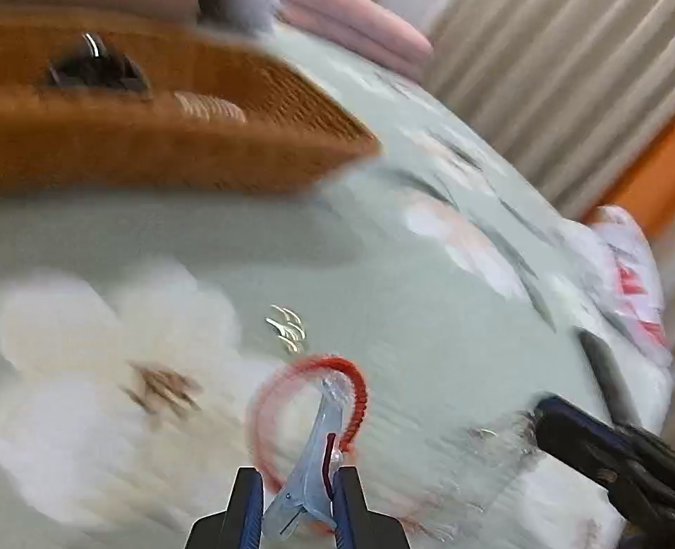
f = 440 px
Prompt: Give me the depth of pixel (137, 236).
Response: 20.8 cm

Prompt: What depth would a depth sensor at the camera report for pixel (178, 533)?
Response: 11.7 cm

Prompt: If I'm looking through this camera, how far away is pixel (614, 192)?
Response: 154.1 cm

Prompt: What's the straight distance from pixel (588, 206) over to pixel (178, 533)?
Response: 191.7 cm

